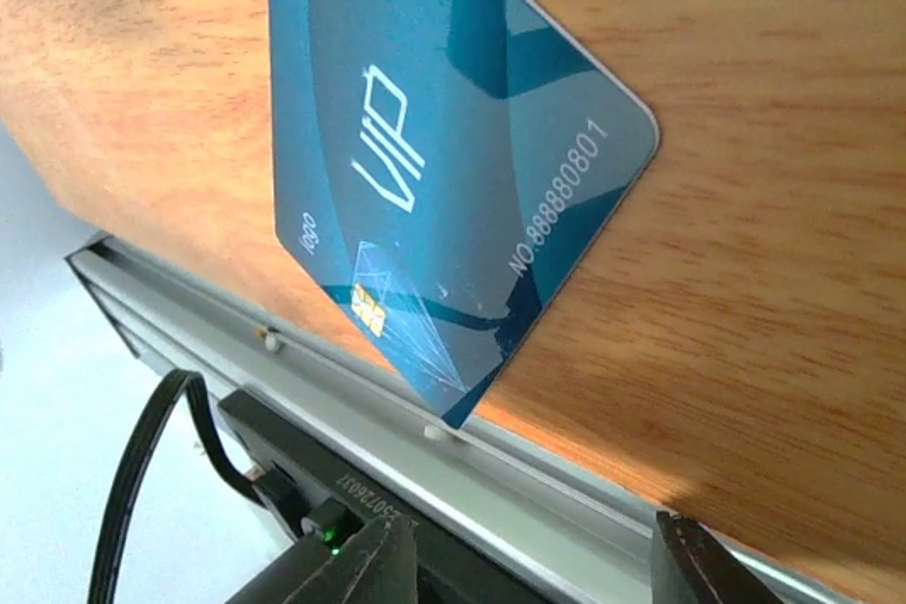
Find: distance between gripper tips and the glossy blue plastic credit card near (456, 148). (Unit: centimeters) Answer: 5.7
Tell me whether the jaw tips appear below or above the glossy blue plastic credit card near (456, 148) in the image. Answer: below
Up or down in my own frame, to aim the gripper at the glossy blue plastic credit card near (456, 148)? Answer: up
